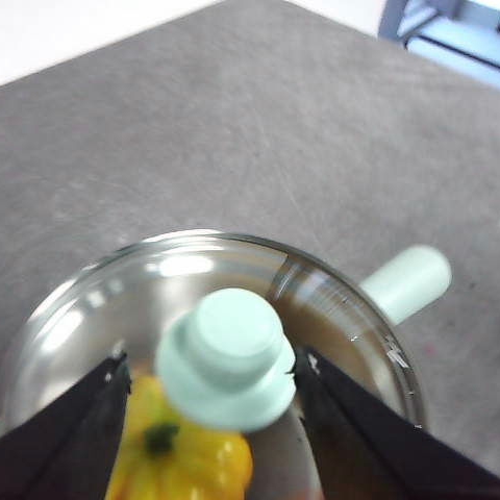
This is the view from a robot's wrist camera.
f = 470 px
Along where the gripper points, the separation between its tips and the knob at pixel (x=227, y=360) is 1.8 cm.
